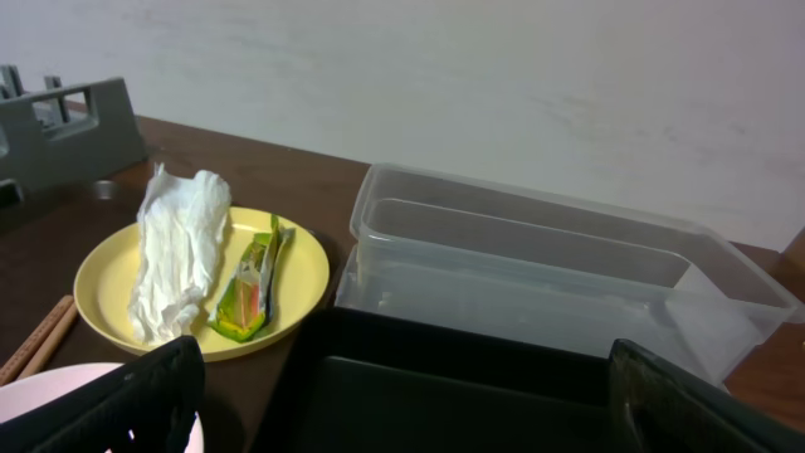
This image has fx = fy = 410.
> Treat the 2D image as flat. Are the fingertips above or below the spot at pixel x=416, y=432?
Above
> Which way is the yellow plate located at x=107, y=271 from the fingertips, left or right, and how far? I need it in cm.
Left: 23.1 centimeters
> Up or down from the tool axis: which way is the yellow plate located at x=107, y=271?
Down
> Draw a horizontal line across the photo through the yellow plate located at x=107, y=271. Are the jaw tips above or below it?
Below
